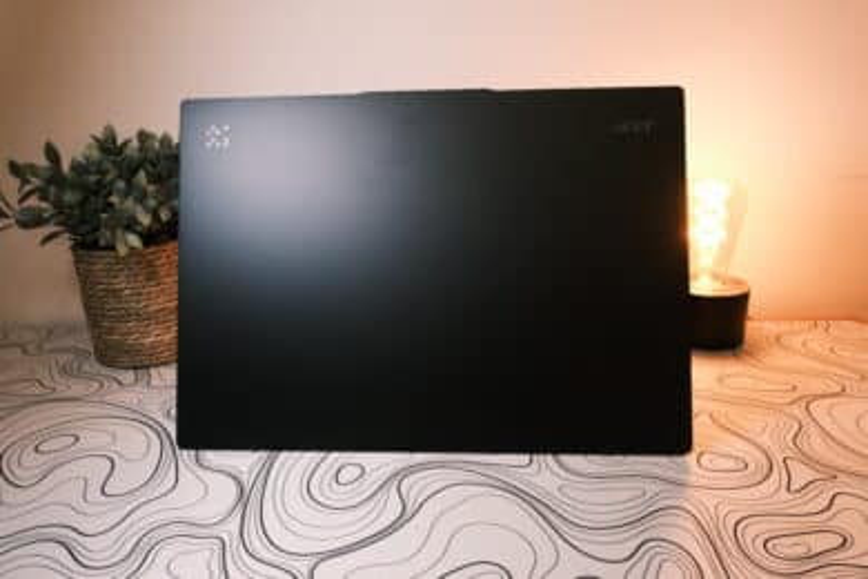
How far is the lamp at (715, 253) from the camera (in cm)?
63.9
